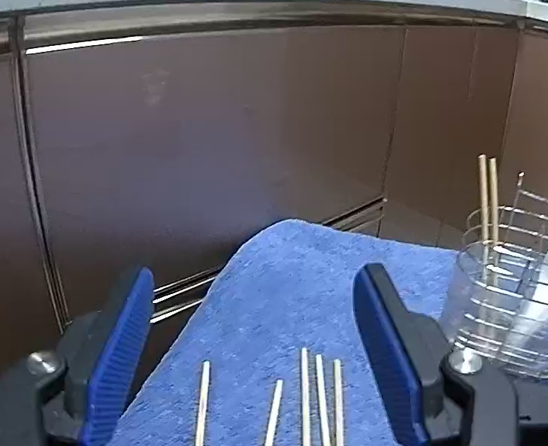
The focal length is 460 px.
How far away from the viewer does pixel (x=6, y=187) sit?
approximately 14.4 inches
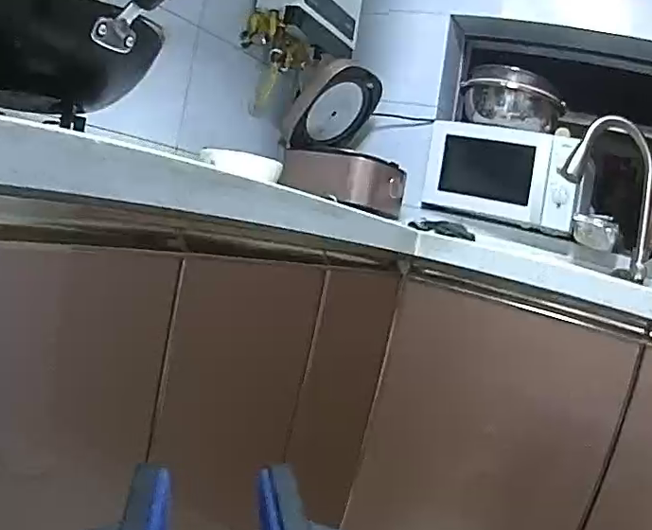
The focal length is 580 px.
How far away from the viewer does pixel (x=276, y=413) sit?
approximately 28.9 inches
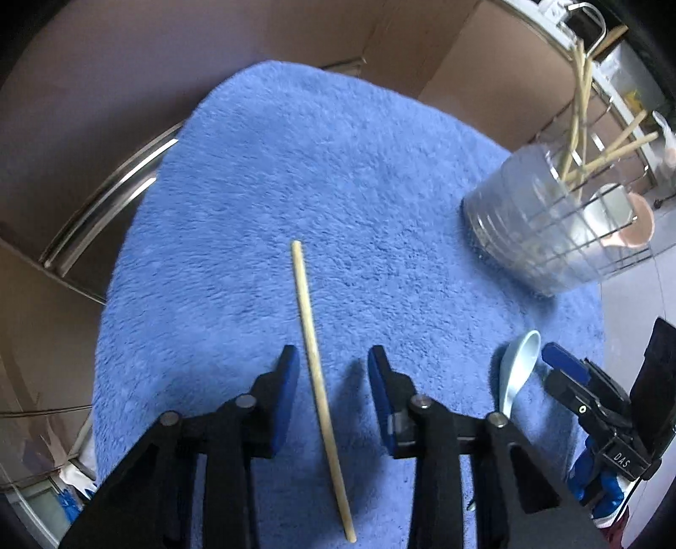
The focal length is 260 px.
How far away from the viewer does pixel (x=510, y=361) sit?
approximately 5.8 inches
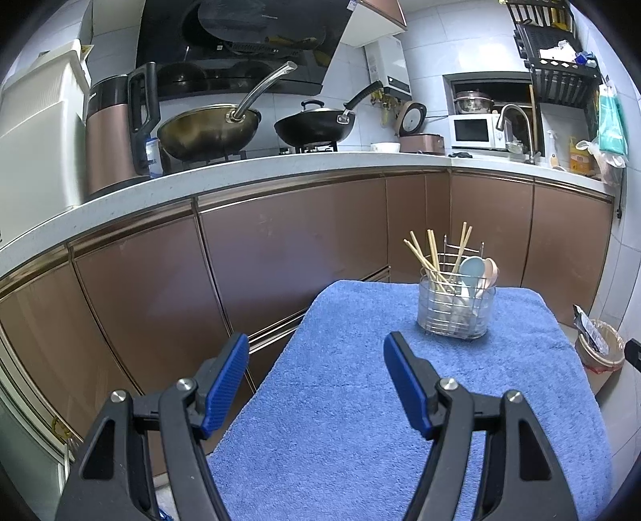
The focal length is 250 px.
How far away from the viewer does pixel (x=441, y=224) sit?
approximately 42.0 inches
